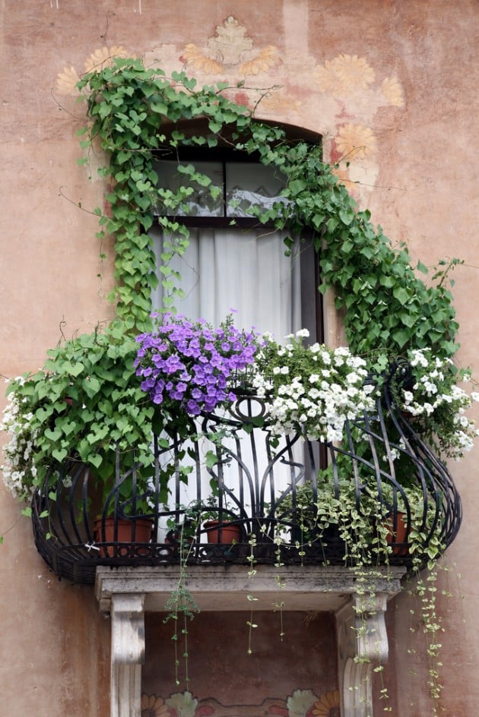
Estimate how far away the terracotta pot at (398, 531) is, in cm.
615.2
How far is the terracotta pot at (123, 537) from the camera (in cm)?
606.2
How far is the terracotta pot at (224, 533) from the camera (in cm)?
606.2
